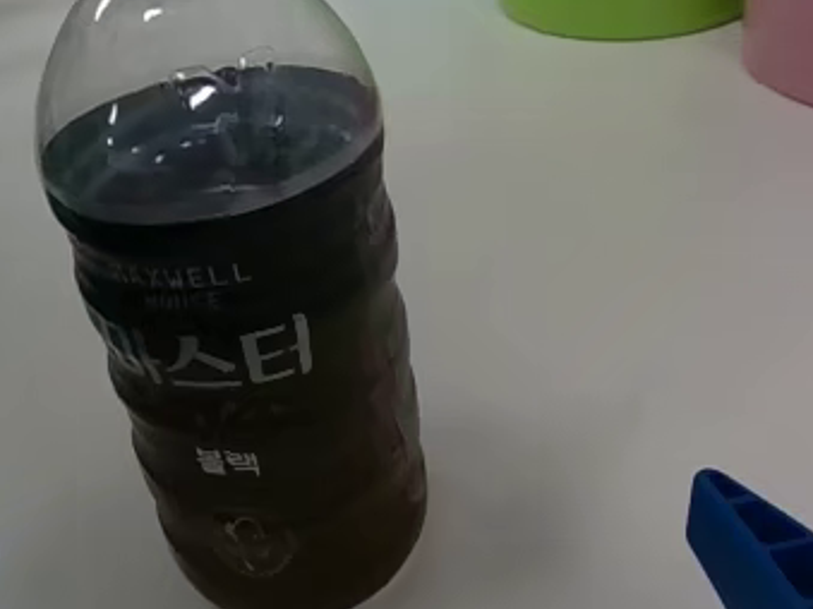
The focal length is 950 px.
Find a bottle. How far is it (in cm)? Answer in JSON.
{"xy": [214, 169], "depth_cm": 16.2}
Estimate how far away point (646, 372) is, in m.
0.29
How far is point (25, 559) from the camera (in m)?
0.26
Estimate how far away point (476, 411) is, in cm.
28.3
